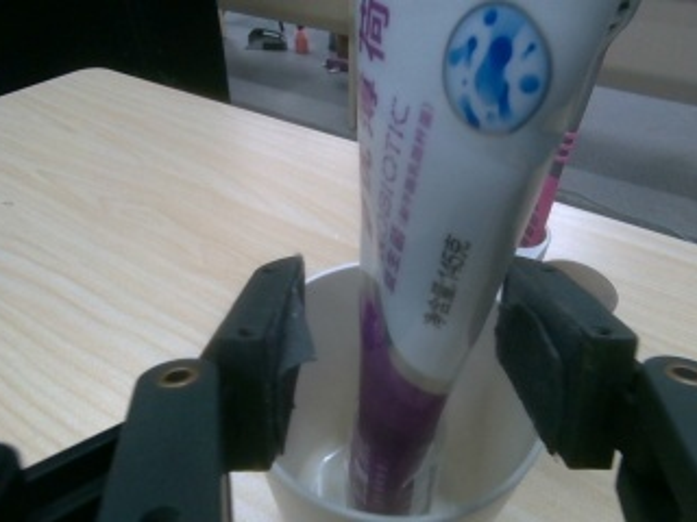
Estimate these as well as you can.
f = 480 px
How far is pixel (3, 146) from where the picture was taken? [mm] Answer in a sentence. Measured from the camera, pixel (3, 146) is 400 millimeters away.
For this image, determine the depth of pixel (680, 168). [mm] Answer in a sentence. In this image, the depth of pixel (680, 168) is roughly 1569 millimeters.
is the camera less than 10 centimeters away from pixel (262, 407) yes
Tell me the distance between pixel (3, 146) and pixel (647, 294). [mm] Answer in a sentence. The vector from pixel (3, 146) to pixel (647, 294) has a length of 491 millimeters.
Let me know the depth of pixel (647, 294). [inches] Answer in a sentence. In this image, the depth of pixel (647, 294) is roughly 10.4 inches.
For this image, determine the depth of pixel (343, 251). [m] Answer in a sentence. The z-distance from the camera to pixel (343, 251) is 0.294 meters.
